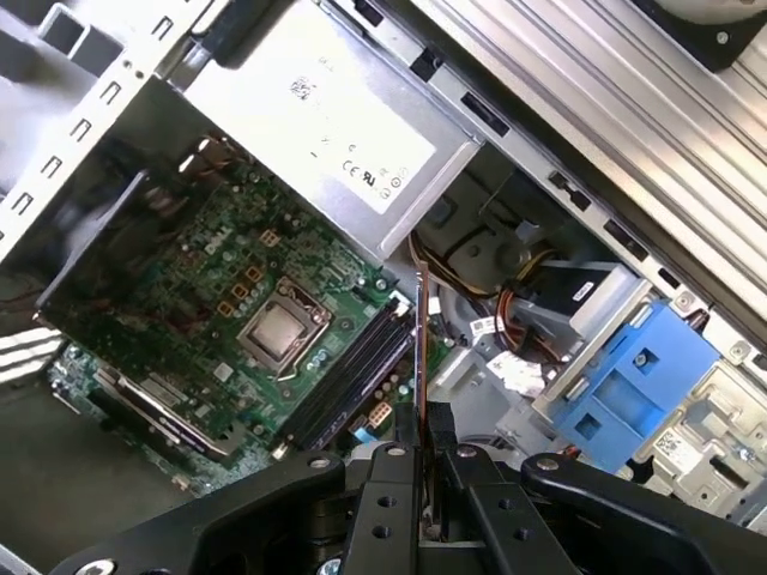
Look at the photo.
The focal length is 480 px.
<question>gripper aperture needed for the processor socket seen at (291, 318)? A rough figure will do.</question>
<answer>7 cm</answer>
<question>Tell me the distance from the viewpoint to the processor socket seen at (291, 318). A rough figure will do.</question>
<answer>38 cm</answer>
